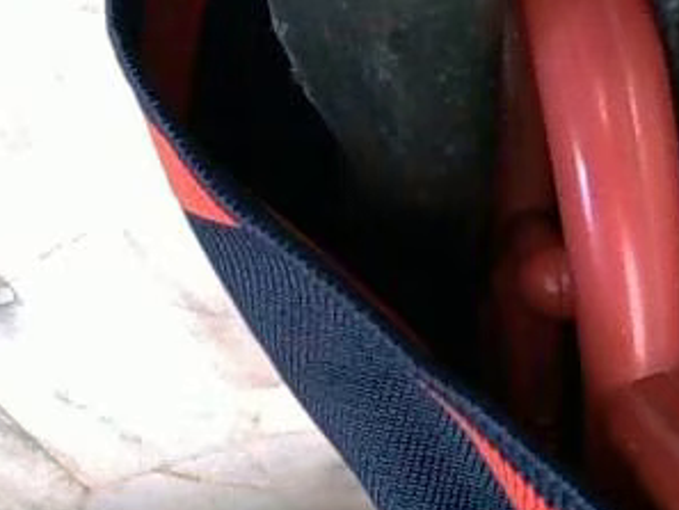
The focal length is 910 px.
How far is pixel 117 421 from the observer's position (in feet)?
3.78

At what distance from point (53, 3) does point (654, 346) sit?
2.804 feet

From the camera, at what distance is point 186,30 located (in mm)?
79

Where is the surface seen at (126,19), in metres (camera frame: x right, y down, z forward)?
(-0.016, -0.018, 0.074)

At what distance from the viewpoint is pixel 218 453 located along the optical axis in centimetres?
118.3

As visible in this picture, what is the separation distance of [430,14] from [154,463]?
120.2 centimetres

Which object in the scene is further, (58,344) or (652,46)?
(58,344)

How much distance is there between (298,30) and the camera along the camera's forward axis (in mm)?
64

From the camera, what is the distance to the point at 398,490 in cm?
8.8

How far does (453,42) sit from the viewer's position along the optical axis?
0.193 ft

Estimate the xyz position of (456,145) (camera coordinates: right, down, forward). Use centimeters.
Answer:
(0.8, -0.8, 6.4)

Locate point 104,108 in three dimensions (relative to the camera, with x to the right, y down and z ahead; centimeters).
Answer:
(-22.2, -13.7, 90.0)

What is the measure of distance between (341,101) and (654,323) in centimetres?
2.7

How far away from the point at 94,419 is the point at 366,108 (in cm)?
115.3

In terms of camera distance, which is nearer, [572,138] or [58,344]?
[572,138]

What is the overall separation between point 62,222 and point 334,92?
958mm

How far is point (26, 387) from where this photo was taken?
112.0cm

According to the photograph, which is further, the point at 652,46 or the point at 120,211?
the point at 120,211

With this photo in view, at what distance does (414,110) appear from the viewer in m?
0.06

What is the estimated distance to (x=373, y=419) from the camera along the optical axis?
82 millimetres

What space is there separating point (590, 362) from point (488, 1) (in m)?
0.03
